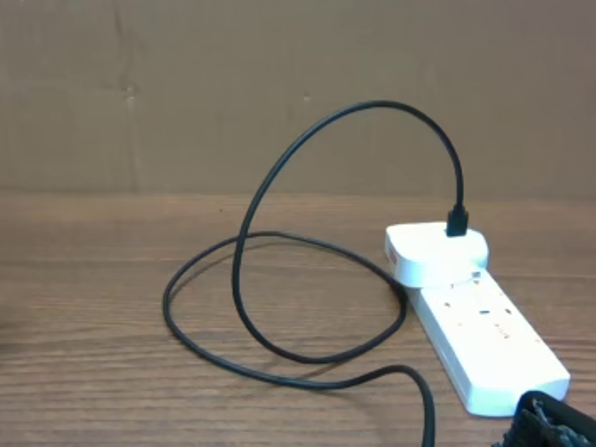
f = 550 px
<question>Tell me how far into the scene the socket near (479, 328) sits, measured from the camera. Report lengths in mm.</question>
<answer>Around 377 millimetres</answer>
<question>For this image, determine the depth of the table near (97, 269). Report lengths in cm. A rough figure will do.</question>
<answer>Around 48 centimetres</answer>
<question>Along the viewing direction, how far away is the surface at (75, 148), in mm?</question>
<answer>Around 611 millimetres</answer>
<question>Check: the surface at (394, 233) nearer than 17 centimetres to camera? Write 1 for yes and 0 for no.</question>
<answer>0</answer>
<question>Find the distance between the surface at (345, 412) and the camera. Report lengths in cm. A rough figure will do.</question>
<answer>Around 34 centimetres</answer>
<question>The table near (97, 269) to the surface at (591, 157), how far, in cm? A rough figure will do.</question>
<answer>Around 53 centimetres</answer>
